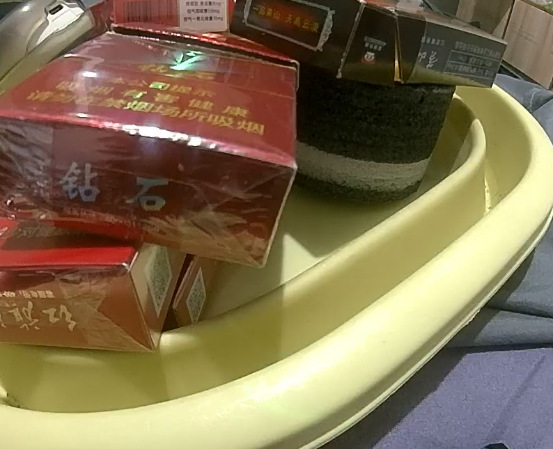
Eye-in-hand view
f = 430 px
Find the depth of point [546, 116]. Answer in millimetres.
240mm
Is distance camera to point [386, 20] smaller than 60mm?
No
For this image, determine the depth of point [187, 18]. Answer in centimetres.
21.1cm
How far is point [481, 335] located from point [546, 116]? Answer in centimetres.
18.9cm
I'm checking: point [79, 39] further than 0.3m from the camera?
No
